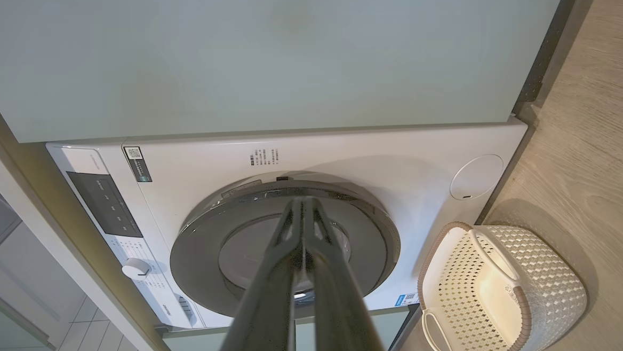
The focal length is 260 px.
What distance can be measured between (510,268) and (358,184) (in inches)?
10.35

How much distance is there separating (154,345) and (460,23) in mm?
1006

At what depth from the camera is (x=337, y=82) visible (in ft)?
1.190

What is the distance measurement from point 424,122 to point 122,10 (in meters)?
0.429

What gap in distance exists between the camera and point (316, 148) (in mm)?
418

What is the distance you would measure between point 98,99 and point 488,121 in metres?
0.587

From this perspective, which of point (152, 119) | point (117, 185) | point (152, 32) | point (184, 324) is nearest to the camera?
point (152, 32)

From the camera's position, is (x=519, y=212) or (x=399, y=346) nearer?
(x=519, y=212)

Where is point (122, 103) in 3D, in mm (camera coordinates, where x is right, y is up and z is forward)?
(-246, 94, 325)

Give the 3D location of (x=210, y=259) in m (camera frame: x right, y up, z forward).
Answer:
(-0.198, -0.166, 0.504)

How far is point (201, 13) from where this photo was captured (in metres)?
0.291

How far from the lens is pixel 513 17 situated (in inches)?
13.69

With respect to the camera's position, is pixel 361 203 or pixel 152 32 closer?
pixel 152 32

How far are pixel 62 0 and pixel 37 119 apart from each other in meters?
0.160

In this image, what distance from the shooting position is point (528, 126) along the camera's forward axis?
1.572 ft

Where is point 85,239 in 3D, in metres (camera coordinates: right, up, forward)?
(-0.431, -0.122, 0.471)

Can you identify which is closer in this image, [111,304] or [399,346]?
[111,304]

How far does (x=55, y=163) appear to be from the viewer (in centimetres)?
38.6

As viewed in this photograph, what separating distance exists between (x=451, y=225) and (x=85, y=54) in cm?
62.0

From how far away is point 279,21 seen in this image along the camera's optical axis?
12.17 inches

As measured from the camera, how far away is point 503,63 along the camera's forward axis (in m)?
0.384

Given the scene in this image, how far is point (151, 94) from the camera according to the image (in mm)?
326

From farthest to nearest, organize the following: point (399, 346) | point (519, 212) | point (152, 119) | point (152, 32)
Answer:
point (399, 346), point (519, 212), point (152, 119), point (152, 32)
